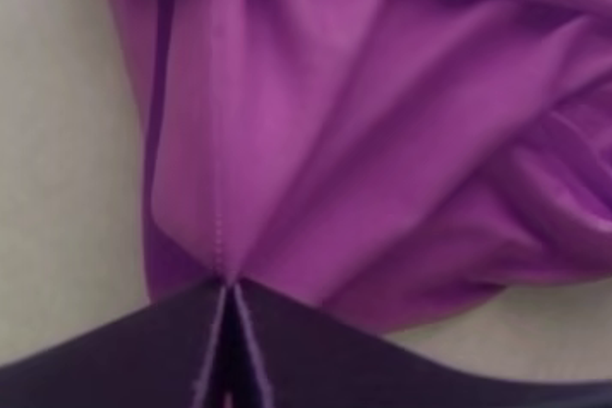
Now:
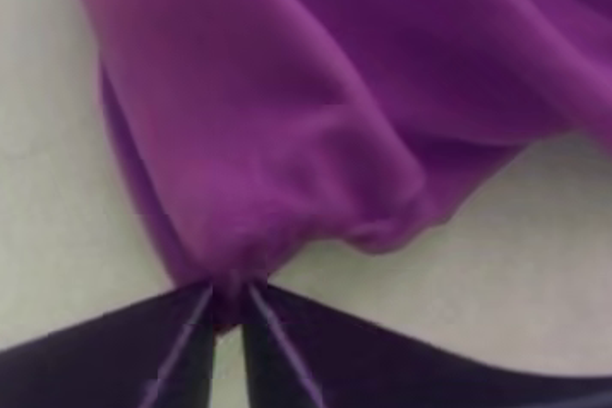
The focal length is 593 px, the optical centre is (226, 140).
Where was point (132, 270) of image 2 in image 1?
[122, 266]
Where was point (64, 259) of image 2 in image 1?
[78, 256]
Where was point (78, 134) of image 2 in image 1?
[92, 176]
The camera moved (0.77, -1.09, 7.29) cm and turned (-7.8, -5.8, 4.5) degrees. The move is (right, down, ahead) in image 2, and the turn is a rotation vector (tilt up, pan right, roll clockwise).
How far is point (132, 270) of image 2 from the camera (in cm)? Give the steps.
Same point in image 1: (122, 266)
Lens distortion: small
With the camera's turn undone = (122, 266) rotated by (7.8, 5.8, -4.5) degrees = (191, 188)
Parallax in y = 188 − 270 = -82 px
Pixels from centre = 188 − 140 = 48 px
Depth = (focal length × move down − pixels from centre × move ahead) ÷ parallax = (593 × (-1.09) − 48 × 7.29) ÷ (-82) = (-646.37 − 349.92) ÷ (-82) = -996.29 ÷ (-82) = 12.1 cm
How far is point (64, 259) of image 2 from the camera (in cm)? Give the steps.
Same point in image 1: (78, 256)
Lens distortion: too large to triangulate
Estimated depth ≈ 12.3 cm
